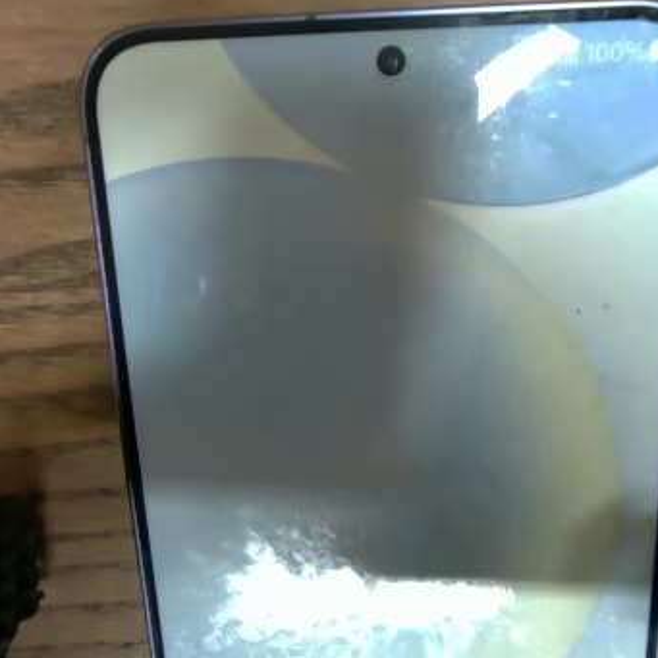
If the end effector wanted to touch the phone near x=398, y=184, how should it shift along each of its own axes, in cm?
right by 1 / up by 5 / forward by 1

